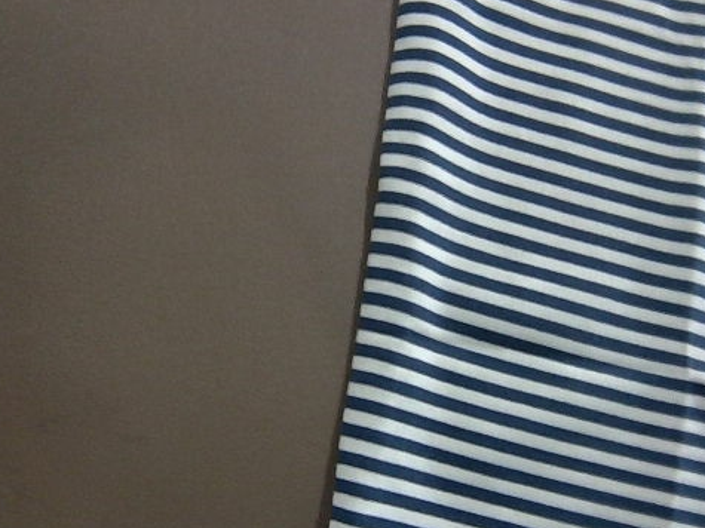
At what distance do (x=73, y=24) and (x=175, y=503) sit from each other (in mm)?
123

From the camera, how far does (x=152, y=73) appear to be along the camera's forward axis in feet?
0.574

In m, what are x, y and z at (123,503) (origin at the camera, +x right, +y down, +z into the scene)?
(-0.054, 0.056, 0.157)

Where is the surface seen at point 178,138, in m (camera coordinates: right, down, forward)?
(-0.044, -0.032, 0.173)

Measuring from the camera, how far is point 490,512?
16.6 cm

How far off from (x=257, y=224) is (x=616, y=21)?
11.2cm

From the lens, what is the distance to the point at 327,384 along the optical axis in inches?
6.61

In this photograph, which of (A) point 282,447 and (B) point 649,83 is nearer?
(A) point 282,447

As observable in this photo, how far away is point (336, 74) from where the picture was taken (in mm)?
181

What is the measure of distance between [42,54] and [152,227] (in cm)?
5.3

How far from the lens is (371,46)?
183 mm

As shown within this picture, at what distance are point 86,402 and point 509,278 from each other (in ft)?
0.355

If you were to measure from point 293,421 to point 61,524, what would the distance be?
0.059 meters

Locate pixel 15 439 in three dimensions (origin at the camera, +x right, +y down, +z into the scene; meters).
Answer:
(-0.079, 0.041, 0.157)

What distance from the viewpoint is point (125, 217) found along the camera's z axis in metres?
0.168

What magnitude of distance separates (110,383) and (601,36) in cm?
15.6

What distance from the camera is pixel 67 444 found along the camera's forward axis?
15.8 centimetres

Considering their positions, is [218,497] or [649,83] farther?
[649,83]

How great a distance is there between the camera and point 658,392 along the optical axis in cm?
17.6

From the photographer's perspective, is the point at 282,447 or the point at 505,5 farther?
the point at 505,5

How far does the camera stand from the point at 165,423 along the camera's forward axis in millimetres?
161
